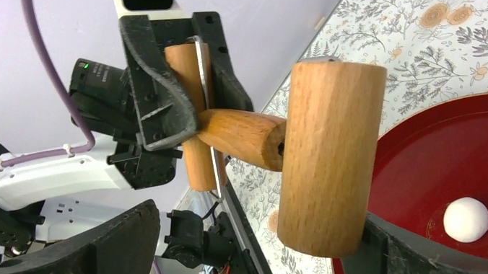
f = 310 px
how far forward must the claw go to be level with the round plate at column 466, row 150 The round plate at column 466, row 150: 15.7 cm.
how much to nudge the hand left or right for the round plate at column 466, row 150 It comes to 24.8 cm right.
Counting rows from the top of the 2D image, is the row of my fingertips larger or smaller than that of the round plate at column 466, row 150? The row number is larger for the fingertips.
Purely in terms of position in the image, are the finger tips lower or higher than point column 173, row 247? In the image, the finger tips appear higher than point column 173, row 247.
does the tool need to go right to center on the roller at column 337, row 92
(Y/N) Y
